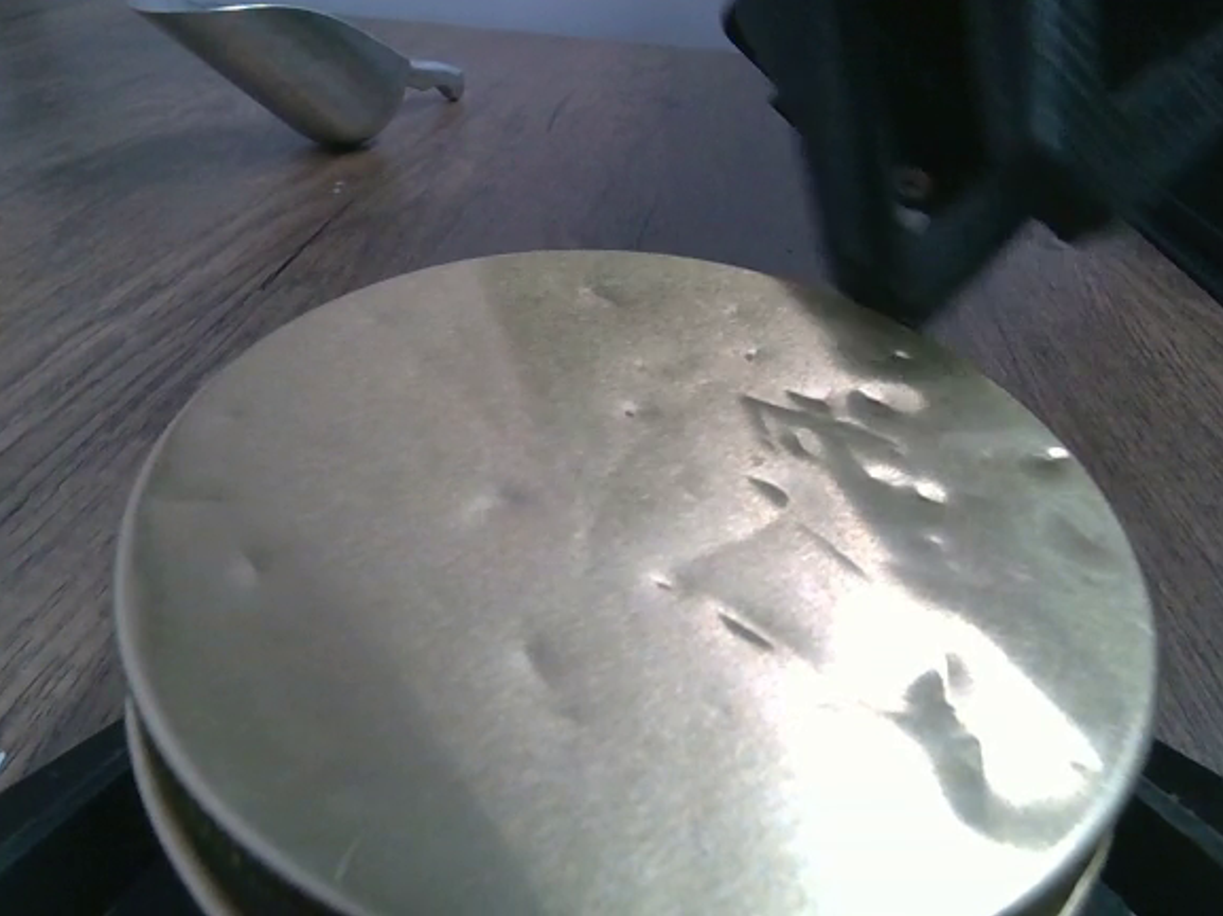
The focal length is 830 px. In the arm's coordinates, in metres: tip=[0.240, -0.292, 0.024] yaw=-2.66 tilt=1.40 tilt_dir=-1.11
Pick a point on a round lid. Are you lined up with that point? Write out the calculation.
Round lid: at (564, 584)
Going straight down, the gripper lands at: (613, 719)
Error right in the image: about -0.007 m
Error up in the image: about -0.013 m, ignoring height (the point only appears above the landing spot because of the viewpoint)
Image right, in the arm's axes = (cos(yaw), sin(yaw)) = (cos(-2.66), sin(-2.66)) = (-0.886, -0.463)
Image up, in the arm's axes = (-sin(yaw), cos(yaw)) = (0.463, -0.886)
Move = error right * image right + error up * image up = -0.007 * (-0.886, -0.463) + (-0.013) * (0.463, -0.886) = (0.000, 0.015) m
New position = tip + move = (0.240, -0.292) + (0.000, 0.015) = (0.240, -0.277) m
Length of the move = sqrt(0.000^2 + 0.015^2) = 0.015 m
Lined up (within 0.02 m)? 0.015 < 0.02, so yes
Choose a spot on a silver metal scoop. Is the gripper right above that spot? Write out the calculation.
Silver metal scoop: at (325, 75)
Going straight down, the gripper lands at: (613, 719)
Error right in the image: about -0.105 m
Error up in the image: about 0.266 m
Image right, in the arm's axes = (cos(yaw), sin(yaw)) = (cos(-2.66), sin(-2.66)) = (-0.886, -0.463)
Image up, in the arm's axes = (-sin(yaw), cos(yaw)) = (0.463, -0.886)
Move = error right * image right + error up * image up = -0.105 * (-0.886, -0.463) + 0.266 * (0.463, -0.886) = (0.216, -0.187) m
New position = tip + move = (0.240, -0.292) + (0.216, -0.187) = (0.456, -0.479) m
Length of the move = sqrt(0.216^2 + (-0.187)^2) = 0.286 m
Lined up (within 0.02 m)? 0.286 >= 0.02, so no
